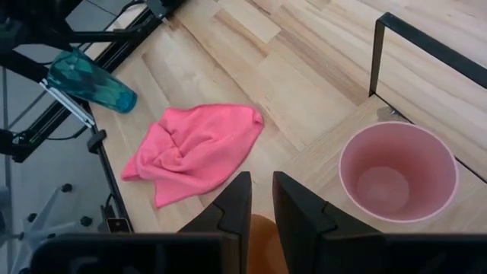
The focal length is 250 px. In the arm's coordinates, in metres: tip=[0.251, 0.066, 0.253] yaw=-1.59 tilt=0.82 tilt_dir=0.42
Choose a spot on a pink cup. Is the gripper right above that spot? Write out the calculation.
Pink cup: at (398, 181)
Where the gripper would land: (331, 217)
Error right in the image ≈ 0.081 m
Error up in the image ≈ 0.035 m
Image right, in the arm's axes = (cos(yaw), sin(yaw)) = (cos(-1.59), sin(-1.59)) = (-0.019, -1.000)
Image up, in the arm's axes = (-sin(yaw), cos(yaw)) = (1.000, -0.019)
Move = error right · image right + error up · image up = 0.081 · (-0.019, -1.000) + 0.035 · (1.000, -0.019) = (0.033, -0.082) m
Target = tip + move = (0.251, 0.066) + (0.033, -0.082) = (0.284, -0.016) m
Distance to move = √(0.033² + (-0.082)²) = 0.088 m
Lined up (within 0.02 m)? 0.088 ≥ 0.02, so no
